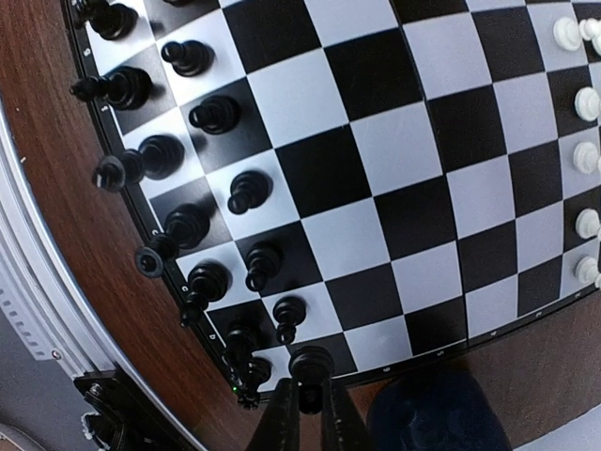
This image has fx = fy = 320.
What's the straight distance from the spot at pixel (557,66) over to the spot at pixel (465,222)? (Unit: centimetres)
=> 8.8cm
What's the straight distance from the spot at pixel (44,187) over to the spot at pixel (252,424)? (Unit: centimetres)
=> 22.3cm
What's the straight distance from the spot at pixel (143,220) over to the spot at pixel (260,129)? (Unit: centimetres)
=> 7.1cm
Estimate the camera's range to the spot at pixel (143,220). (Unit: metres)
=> 0.137m
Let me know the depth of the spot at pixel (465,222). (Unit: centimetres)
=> 13.0cm
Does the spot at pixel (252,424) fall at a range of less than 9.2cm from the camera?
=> no
